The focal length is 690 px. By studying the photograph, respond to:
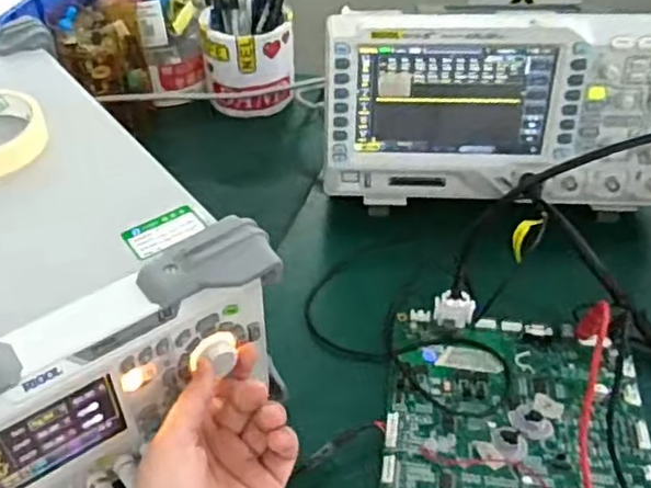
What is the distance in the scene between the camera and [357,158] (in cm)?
62.5

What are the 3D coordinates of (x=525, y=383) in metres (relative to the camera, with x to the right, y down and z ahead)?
(0.150, 0.106, 0.529)

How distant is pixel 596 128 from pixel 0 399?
50.2 cm

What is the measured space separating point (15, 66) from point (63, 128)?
0.123 m

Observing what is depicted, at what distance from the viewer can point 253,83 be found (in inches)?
31.16

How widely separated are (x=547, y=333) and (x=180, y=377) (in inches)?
11.69

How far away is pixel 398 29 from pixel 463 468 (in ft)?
1.124

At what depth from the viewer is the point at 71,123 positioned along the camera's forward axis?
20.64 inches

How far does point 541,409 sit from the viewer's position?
1.687ft

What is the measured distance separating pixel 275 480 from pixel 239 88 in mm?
509

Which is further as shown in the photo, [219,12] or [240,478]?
[219,12]

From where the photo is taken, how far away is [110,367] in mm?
376

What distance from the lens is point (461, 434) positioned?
0.491 metres

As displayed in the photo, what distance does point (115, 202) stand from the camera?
0.472m

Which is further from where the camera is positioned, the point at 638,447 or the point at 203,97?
the point at 203,97

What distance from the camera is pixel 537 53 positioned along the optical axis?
583 millimetres

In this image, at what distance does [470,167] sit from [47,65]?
38.1 cm

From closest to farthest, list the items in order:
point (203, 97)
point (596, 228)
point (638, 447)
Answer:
point (638, 447), point (596, 228), point (203, 97)

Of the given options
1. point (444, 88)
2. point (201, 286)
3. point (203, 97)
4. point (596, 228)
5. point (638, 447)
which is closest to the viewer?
point (201, 286)

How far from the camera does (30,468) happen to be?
0.389 m

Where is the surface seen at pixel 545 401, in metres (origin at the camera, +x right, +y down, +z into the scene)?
(0.161, 0.117, 0.517)

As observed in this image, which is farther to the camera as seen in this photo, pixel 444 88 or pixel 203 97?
pixel 203 97

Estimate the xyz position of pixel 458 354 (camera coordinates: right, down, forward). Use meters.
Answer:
(0.104, 0.088, 0.548)
